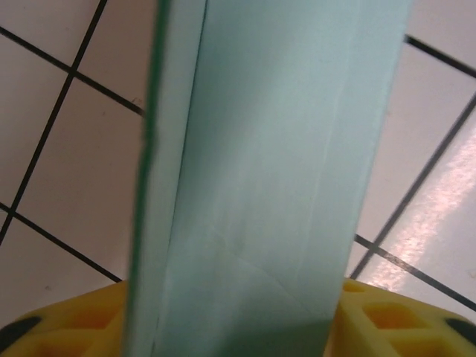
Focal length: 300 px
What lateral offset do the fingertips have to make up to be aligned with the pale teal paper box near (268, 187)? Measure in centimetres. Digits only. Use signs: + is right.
0.5

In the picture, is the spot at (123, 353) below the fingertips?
yes

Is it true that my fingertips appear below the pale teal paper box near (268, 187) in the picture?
yes

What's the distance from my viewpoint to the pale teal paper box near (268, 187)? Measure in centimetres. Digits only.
6.3

